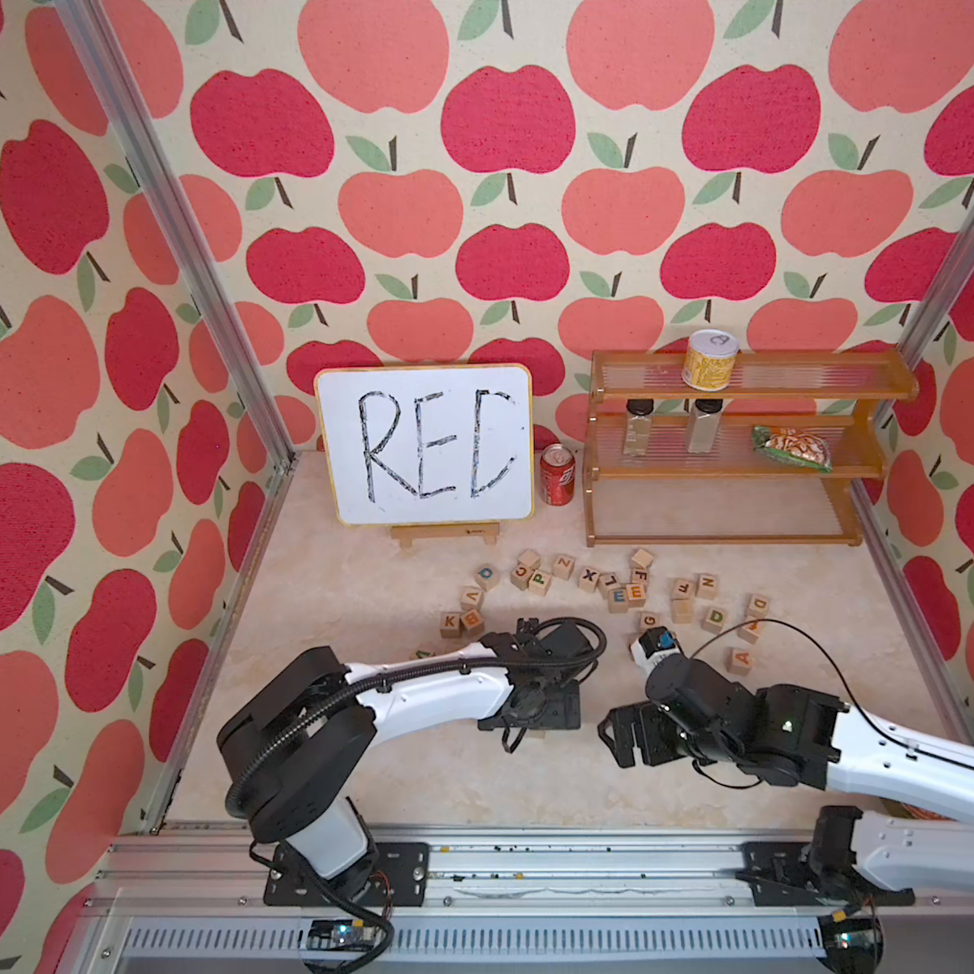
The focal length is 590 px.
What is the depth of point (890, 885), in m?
0.614
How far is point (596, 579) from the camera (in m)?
1.006
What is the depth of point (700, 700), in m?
0.559
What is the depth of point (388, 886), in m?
0.741
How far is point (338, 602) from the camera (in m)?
1.011
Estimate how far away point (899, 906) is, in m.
0.727
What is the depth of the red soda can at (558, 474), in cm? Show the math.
Real span ≈ 12.2 cm
Endpoints: (558, 443), (558, 506)
Span in pixels = 506 − 443 = 63 px
Depth = focal length × real span / span in pixels = 590 × 12.2 / 63 = 114.3 cm
